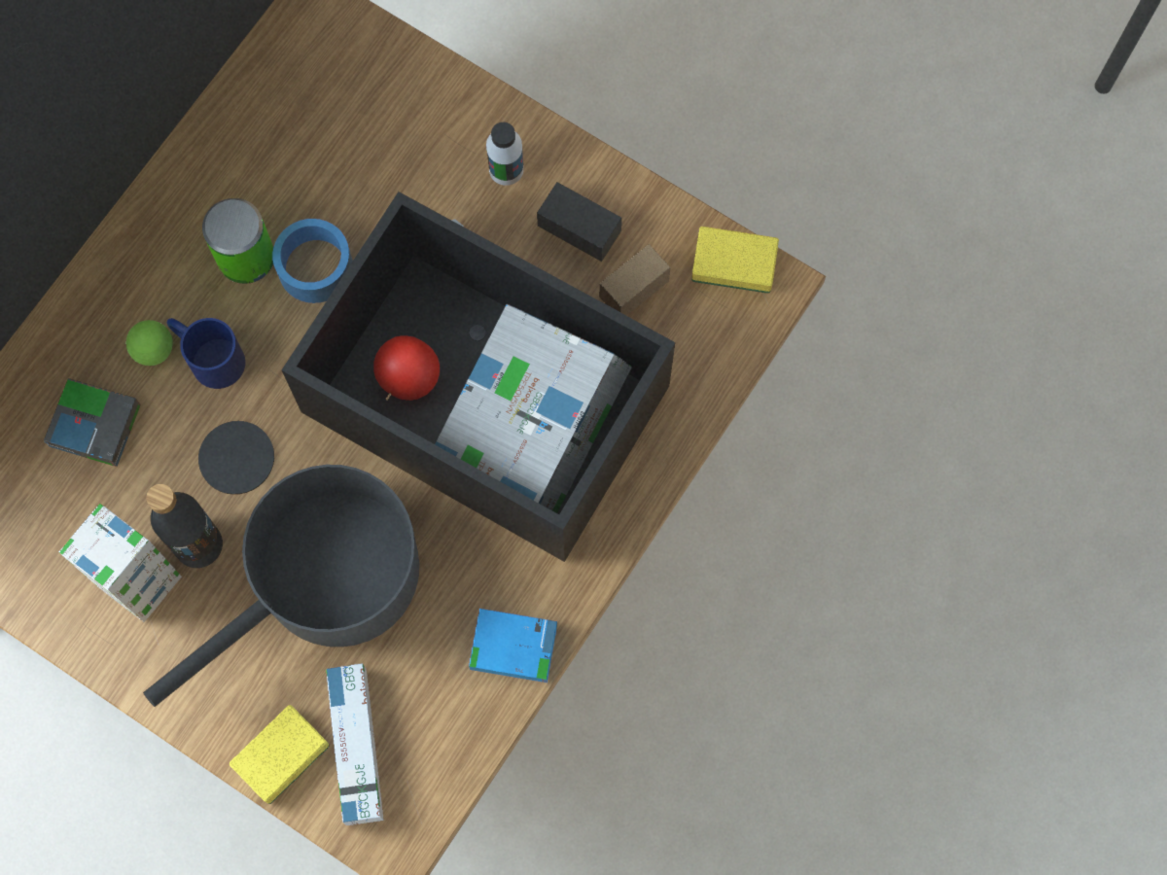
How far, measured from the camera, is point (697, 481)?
3.12 meters

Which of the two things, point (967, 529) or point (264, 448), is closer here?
point (264, 448)

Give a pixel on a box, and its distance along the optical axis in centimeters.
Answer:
[92,422], 246.4 centimeters

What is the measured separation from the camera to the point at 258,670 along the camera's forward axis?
2.41m

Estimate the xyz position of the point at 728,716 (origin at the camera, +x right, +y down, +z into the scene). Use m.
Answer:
(0.218, 0.418, 3.014)

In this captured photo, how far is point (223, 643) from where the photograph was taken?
2292 mm

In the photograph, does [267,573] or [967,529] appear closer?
[267,573]

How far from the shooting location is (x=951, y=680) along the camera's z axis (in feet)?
9.94

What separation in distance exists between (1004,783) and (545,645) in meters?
0.94

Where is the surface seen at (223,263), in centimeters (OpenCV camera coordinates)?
(-44.7, -21.5, 248.8)

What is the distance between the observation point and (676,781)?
2.99 meters

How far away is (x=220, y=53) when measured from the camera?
2603 mm

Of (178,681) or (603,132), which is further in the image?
(603,132)

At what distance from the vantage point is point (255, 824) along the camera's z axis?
2.97 metres

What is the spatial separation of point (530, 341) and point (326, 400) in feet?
0.83

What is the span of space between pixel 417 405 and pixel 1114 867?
1278 mm

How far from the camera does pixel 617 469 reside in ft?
8.04

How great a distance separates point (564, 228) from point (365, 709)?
2.125 ft
